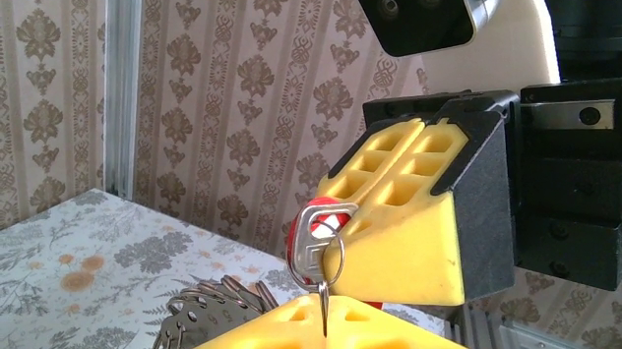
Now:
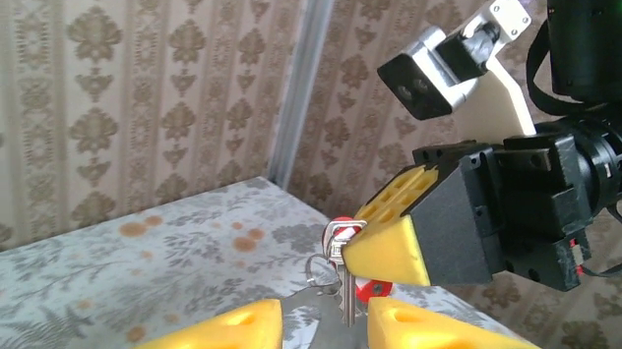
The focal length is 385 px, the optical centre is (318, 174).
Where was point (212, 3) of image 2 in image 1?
out of view
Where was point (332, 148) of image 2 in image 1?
[175, 144]
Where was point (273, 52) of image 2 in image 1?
[74, 39]
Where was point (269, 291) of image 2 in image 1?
[115, 332]
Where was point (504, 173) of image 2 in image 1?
moved
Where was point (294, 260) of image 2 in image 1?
[146, 283]
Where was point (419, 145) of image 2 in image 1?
[268, 128]
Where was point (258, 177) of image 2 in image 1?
[91, 190]
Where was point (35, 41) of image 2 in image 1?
out of view
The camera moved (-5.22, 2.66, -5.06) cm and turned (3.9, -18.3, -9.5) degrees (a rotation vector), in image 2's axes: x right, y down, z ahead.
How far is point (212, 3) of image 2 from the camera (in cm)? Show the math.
Match in image 1: out of view, so can't triangulate
Estimated depth ≈ 61.1 cm
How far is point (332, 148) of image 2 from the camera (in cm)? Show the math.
Match in image 1: (175, 144)
Lens distortion: small
Corrected for the turn = (175, 144) rotated by (-3.9, 18.3, 9.5) degrees = (308, 160)
Parallax in x = 308 − 332 = -24 px
Pixels from centre = 308 − 318 = -10 px
Depth = (focal length × move right − pixels from centre × move ahead) ÷ parallax = (385 × (-5.22) − (-10) × (-5.06)) ÷ (-24) = (-2009.7 − 50.6) ÷ (-24) = -2060.3 ÷ (-24) = 85.8 cm
